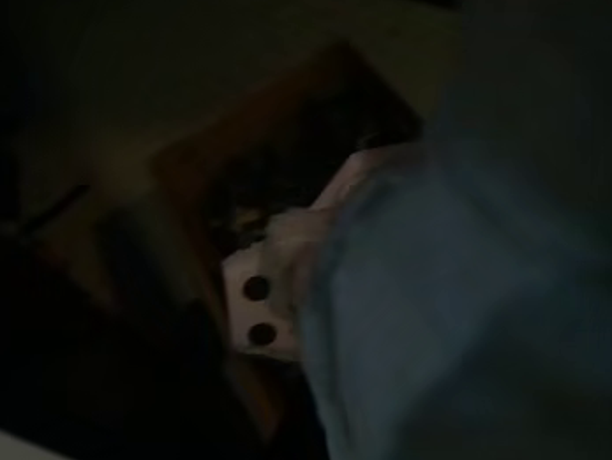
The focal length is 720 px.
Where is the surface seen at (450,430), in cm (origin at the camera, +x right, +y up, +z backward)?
(1.6, -2.2, -7.5)

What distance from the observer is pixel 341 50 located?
2.930 feet

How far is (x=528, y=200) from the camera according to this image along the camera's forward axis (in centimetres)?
8.9

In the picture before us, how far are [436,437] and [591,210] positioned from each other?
36 millimetres

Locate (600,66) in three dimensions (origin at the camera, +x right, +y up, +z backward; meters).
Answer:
(0.043, 0.024, -0.102)

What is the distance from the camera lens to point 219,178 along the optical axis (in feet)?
3.08

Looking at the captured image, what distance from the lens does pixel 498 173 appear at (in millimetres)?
92

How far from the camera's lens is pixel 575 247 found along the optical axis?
3.35 inches

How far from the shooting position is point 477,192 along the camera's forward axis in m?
0.09

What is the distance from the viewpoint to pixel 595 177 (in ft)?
0.30

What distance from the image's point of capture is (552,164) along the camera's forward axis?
0.09 metres

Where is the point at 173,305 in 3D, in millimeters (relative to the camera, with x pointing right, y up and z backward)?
(-176, -101, -960)

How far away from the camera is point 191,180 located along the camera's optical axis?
0.94 metres

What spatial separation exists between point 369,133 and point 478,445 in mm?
823
